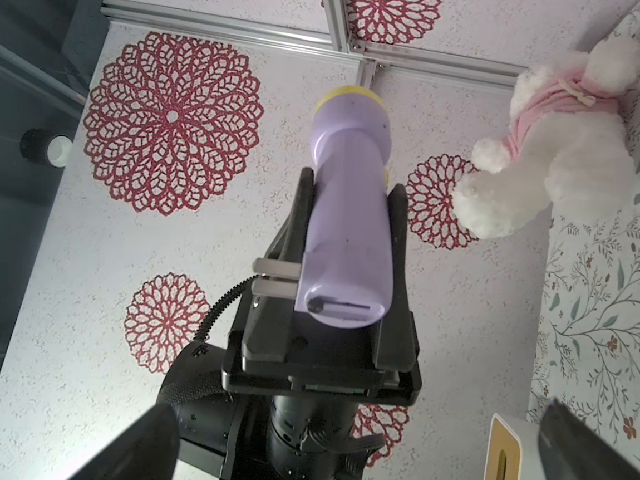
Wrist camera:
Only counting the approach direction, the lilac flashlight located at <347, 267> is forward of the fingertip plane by 4.7 cm.
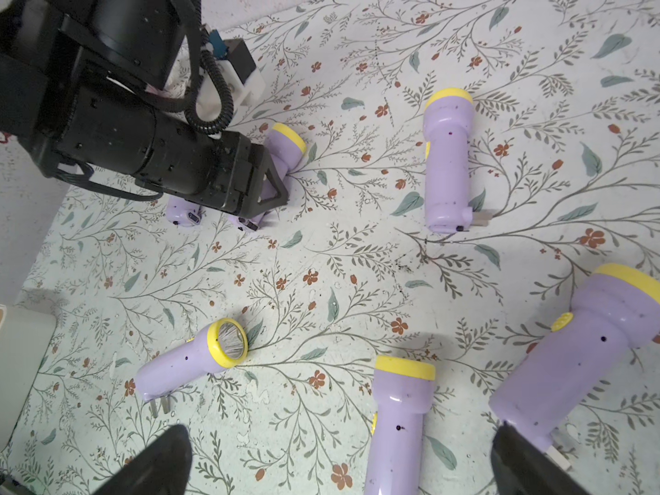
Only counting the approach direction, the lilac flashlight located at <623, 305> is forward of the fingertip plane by 9.5 cm.
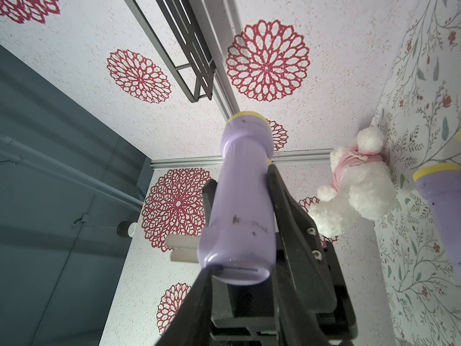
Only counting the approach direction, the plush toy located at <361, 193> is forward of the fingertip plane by 23.2 cm.
